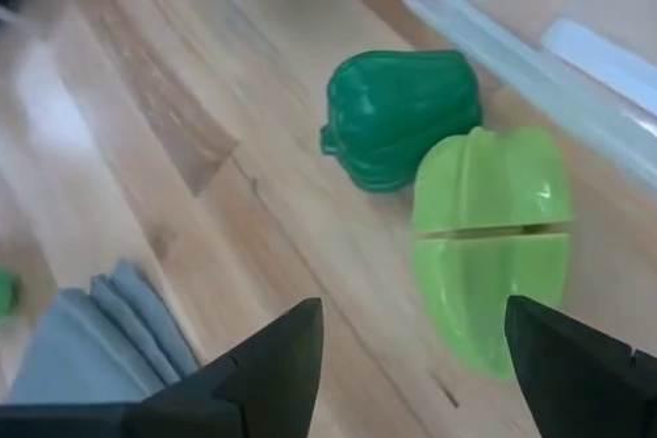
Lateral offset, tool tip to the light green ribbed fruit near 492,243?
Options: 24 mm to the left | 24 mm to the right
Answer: 24 mm to the right
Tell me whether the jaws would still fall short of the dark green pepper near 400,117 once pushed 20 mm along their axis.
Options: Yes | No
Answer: Yes
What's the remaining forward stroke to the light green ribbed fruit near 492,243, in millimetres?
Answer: 23 mm
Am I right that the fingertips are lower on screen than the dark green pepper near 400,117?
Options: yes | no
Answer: yes
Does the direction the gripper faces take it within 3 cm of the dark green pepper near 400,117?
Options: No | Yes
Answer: No
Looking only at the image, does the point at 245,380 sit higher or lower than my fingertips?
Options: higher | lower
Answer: lower
